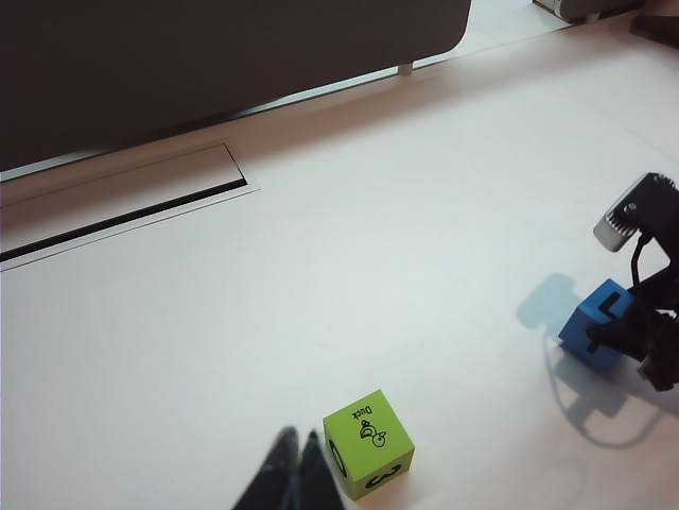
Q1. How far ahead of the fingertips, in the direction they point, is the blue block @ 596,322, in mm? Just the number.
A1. 273

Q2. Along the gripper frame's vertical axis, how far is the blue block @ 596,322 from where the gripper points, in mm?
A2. down by 171

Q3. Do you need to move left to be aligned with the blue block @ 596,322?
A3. No

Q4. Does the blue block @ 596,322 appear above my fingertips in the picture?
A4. Yes

